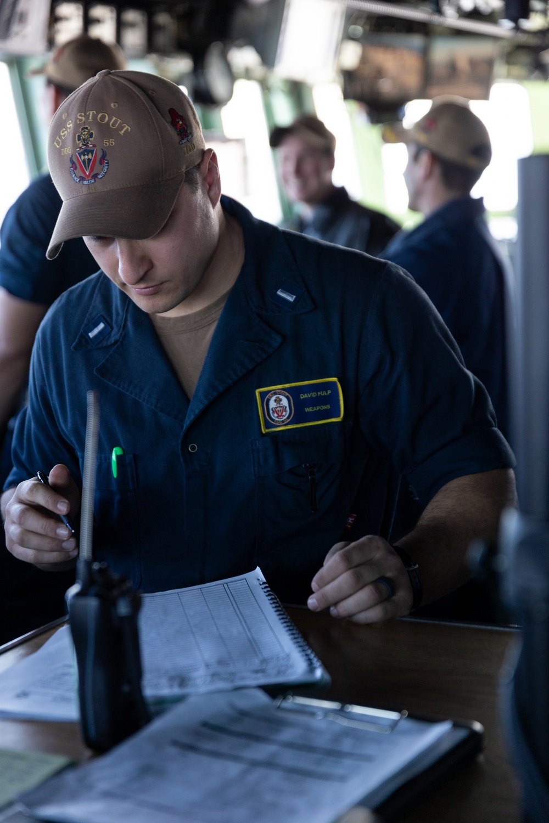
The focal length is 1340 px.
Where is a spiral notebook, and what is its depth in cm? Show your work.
Location: (222, 640)
Edge pixels: (141, 637), (310, 648)
Span in the image = sqrt((310 - 141)^2 + (648 - 637)^2) = 169 px
True span ≈ 14.8 cm
Depth = focal length * true span / span in the image = 1340 * 14.8 / 169 = 117.3 cm
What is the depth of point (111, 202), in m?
1.406
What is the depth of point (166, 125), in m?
1.434
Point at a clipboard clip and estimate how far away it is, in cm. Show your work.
Location: (341, 714)
Edge pixels: (275, 700), (398, 722)
Span in the image = sqrt((398 - 275)^2 + (722 - 700)^2) = 125 px
True span ≈ 9.6 cm
Depth = focal length * true span / span in the image = 1340 * 9.6 / 125 = 102.9 cm
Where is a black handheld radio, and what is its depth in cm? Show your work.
Location: (103, 626)
Edge pixels: (88, 392), (113, 745)
Span in the image = sqrt((113 - 88)^2 + (745 - 392)^2) = 354 px
True span ≈ 26.7 cm
Depth = focal length * true span / span in the image = 1340 * 26.7 / 354 = 101.1 cm
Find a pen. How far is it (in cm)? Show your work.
Location: (46, 483)
Edge pixels: (38, 471), (73, 533)
Span in the image = sqrt((73 - 38)^2 + (533 - 471)^2) = 71 px
True span ≈ 7.7 cm
Depth = focal length * true span / span in the image = 1340 * 7.7 / 71 = 145.3 cm
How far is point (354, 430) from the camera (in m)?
1.529
